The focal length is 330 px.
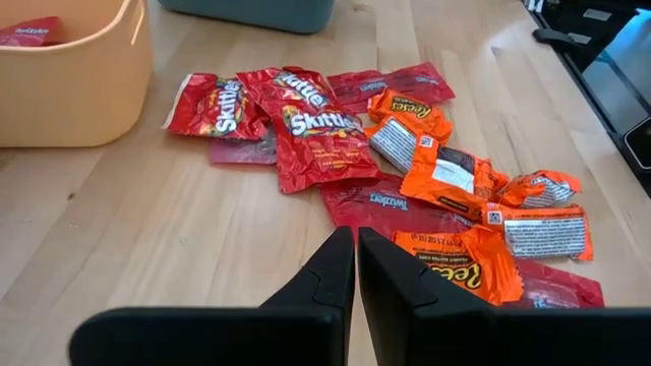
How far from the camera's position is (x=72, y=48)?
15.5 cm

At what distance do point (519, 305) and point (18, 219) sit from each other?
0.28 meters

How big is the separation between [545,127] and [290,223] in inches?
10.54

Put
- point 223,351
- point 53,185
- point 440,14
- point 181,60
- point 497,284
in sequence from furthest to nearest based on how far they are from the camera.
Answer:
point 440,14 > point 181,60 > point 53,185 > point 497,284 > point 223,351

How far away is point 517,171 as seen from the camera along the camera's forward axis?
26.9 cm

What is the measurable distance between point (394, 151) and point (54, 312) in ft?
0.71

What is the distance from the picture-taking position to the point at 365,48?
352mm

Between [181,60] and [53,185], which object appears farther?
[181,60]

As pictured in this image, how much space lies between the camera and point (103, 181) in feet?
0.67

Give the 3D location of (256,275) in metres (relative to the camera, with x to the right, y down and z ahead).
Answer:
(-0.040, 0.049, 0.182)

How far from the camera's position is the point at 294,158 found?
0.734 ft

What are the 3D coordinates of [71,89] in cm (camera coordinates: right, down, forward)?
(-13.6, -5.1, 17.3)

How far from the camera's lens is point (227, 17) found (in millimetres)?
331

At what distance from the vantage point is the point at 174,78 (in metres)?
0.27

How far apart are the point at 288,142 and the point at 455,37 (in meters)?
0.29

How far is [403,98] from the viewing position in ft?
0.90

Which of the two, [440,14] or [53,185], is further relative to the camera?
[440,14]
